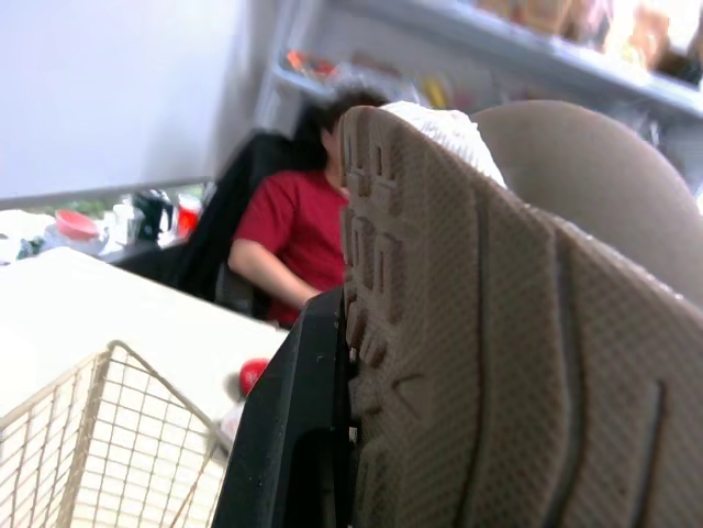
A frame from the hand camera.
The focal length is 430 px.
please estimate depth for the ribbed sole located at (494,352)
roughly 5 cm
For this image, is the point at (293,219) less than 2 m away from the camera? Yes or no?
yes
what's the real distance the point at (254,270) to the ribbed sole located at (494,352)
roughly 94 cm
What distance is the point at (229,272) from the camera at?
roughly 102 cm
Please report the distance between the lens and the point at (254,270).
roughly 96 cm
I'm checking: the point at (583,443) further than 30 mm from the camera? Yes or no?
yes
